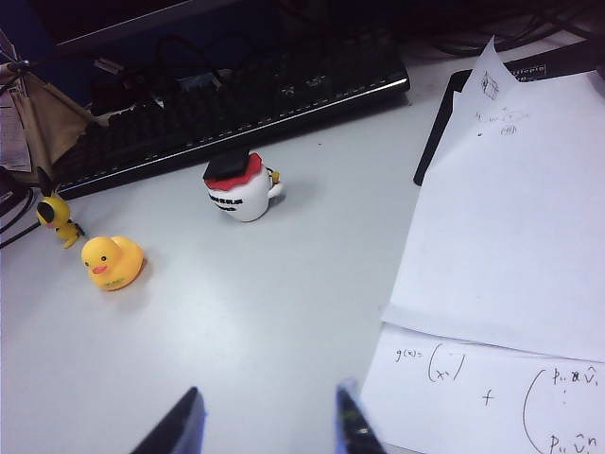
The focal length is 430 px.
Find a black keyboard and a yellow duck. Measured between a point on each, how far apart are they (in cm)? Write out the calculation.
Black keyboard: pixel (237, 94), depth ~ 51.2 cm
Yellow duck: pixel (112, 262), depth ~ 34.4 cm
Difference across the image ~ 19.9 cm
Depth difference = 51.2 - 34.4 = 16.8 cm
Total distance = sqrt(difference across the image**2 + depth difference**2) = sqrt(19.9**2 + 16.8**2) = 26.0 cm
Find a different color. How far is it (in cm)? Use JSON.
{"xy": [237, 187], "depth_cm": 34.6}
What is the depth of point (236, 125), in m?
0.47
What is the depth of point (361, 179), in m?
0.38
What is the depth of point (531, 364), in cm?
20.8
